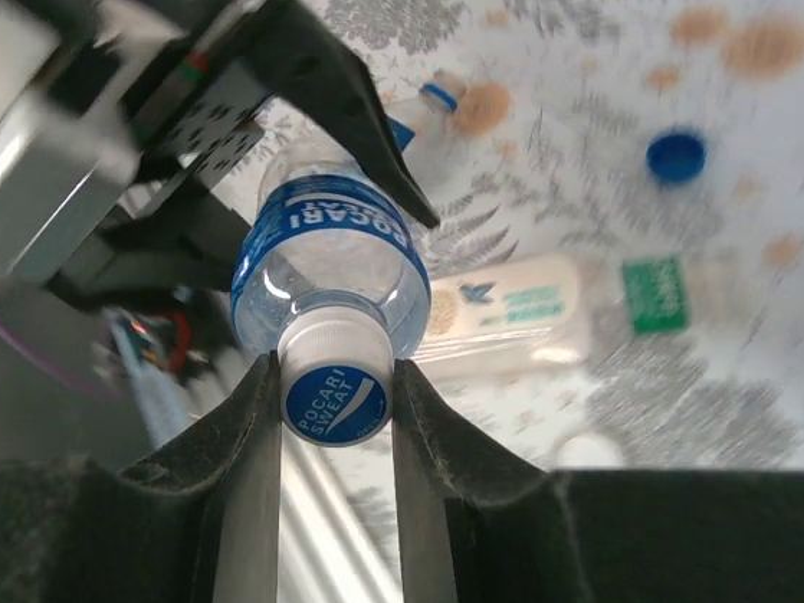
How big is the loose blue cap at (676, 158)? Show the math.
Actual span ≈ 3.3 cm
Edges: (676, 128), (676, 184)
Span in pixels = 184 − 128 = 56 px
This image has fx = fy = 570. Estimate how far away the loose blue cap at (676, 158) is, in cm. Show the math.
Depth = focal length × actual span / span in pixels = 570 × 3.3 / 56 = 33.6 cm
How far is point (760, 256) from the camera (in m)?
0.301
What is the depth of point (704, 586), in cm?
3.0
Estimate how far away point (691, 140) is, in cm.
32.5
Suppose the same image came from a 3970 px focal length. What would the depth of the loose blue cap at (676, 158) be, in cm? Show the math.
Depth = focal length × actual span / span in pixels = 3970 × 3.3 / 56 = 233.9 cm
